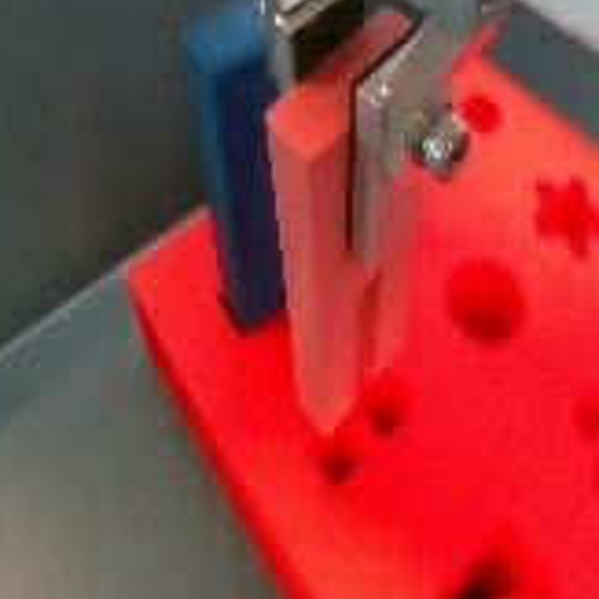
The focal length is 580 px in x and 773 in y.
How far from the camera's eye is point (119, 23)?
297 mm

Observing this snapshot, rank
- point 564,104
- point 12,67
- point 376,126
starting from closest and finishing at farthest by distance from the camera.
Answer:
point 376,126, point 12,67, point 564,104

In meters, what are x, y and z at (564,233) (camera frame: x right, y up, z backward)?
(0.129, 0.024, -0.274)

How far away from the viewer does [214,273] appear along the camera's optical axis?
270mm

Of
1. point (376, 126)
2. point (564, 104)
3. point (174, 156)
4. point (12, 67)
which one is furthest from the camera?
point (564, 104)

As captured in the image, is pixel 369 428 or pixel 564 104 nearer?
pixel 369 428

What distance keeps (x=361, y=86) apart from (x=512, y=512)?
5.69 inches

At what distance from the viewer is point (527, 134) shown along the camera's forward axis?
1.014 ft

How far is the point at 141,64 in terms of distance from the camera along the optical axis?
310mm

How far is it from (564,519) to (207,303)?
161 millimetres

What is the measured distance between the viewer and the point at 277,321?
25.5 cm

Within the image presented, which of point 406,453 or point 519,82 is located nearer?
point 406,453

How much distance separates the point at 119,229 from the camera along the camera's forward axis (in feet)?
1.08

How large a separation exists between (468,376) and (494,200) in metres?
0.08

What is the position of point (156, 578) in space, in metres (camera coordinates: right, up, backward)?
(-0.063, -0.092, -0.251)

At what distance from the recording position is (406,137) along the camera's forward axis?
0.380 ft

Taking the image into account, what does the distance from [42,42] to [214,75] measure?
146 millimetres

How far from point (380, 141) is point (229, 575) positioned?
0.594ft

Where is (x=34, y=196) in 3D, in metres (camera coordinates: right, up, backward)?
(-0.135, 0.039, -0.298)

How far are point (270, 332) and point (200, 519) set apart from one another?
0.07m

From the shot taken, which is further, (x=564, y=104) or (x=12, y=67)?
(x=564, y=104)

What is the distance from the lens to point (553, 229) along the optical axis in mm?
275

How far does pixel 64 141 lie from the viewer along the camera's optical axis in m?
0.30
